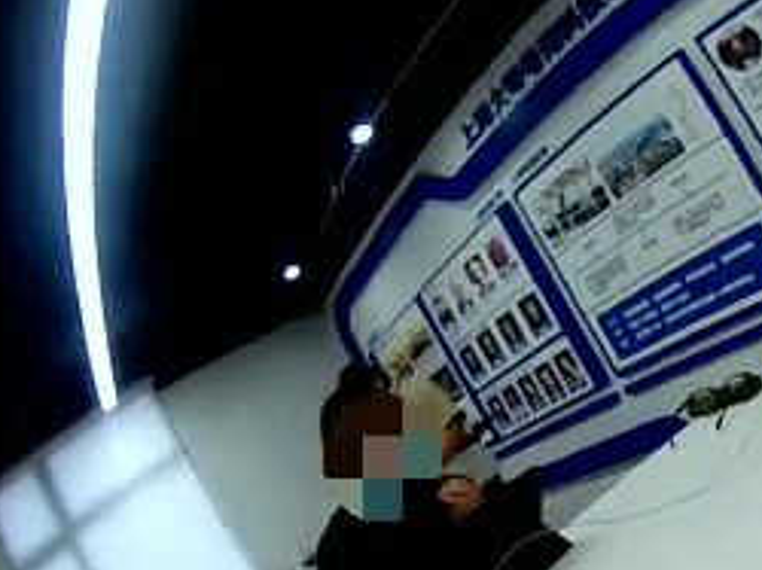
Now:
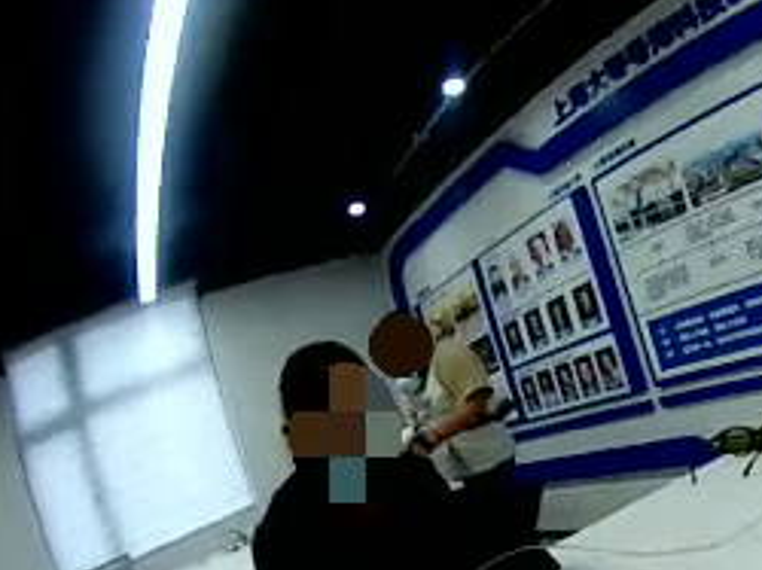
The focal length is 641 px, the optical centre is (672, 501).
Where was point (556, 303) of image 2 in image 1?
[504, 319]
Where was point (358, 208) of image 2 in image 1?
[293, 272]
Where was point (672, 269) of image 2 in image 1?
[608, 262]
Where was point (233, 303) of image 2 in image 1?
[194, 391]
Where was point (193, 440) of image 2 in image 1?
[184, 531]
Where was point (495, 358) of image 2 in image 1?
[457, 385]
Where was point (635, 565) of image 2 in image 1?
[637, 524]
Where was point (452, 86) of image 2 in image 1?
[360, 133]
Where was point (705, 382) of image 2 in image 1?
[663, 362]
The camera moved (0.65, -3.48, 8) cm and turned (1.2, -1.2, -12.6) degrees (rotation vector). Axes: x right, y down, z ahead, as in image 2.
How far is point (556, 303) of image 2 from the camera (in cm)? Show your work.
Same point in image 1: (504, 319)
Lens distortion: too large to triangulate
Depth by eye ≈ 330.1 cm
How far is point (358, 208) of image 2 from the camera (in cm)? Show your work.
Same point in image 1: (293, 272)
Lens distortion: too large to triangulate
Depth by eye ≈ 370.0 cm
